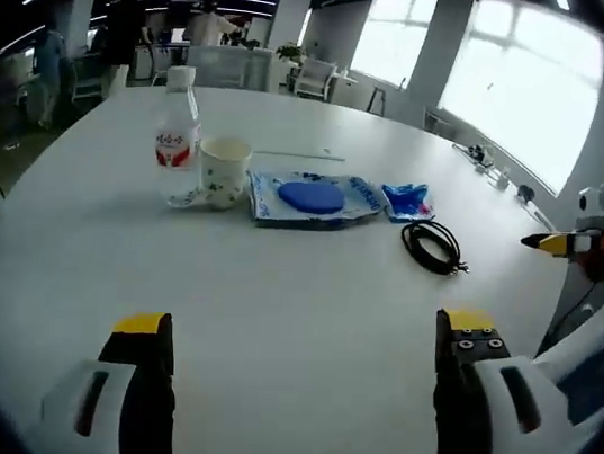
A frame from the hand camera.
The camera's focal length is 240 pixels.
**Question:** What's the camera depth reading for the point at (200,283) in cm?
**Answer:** 22.0 centimeters

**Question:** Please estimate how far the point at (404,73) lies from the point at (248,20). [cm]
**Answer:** 407.7 centimeters

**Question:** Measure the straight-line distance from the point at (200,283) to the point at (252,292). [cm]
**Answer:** 5.4 centimeters

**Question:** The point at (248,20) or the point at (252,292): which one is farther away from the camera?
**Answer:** the point at (248,20)

